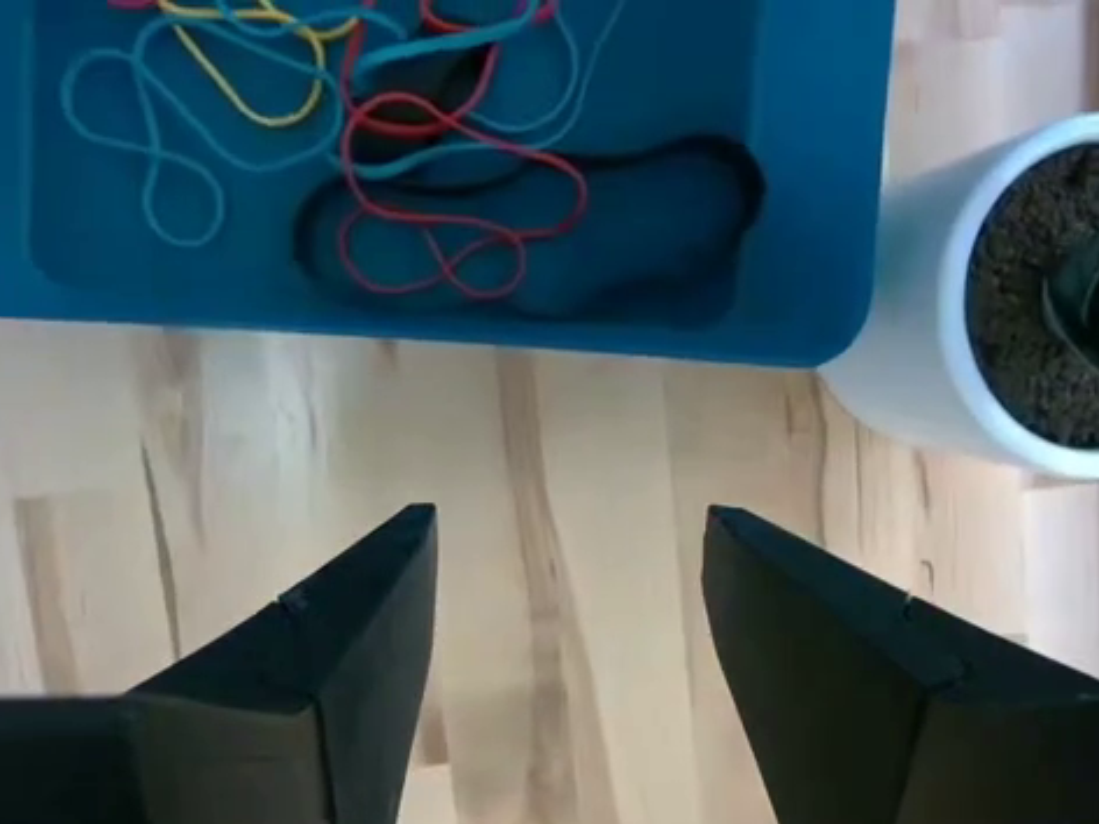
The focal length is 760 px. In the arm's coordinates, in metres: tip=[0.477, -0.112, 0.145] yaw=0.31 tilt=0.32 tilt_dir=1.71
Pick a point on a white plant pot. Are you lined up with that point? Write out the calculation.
White plant pot: pixel (1041, 303)
Where the gripper would land: (518, 455)
Gap right in the image ≈ 0.133 m
Gap up in the image ≈ 0.047 m
Image right, in the arm's axes = (cos(yaw), sin(yaw)) = (cos(0.31), sin(0.31)) = (0.952, 0.305)
Image up, in the arm's axes = (-sin(yaw), cos(yaw)) = (-0.305, 0.952)
Move = gap right × image right + gap up × image up = 0.133 × (0.952, 0.305) + 0.047 × (-0.305, 0.952) = (0.112, 0.085) m
Goal = tip + move = (0.477, -0.112) + (0.112, 0.085) = (0.589, -0.027) m
Length of the move = √(0.112² + 0.085²) = 0.141 m
Lined up (within 0.02 m)? 0.141 ≥ 0.02, so no
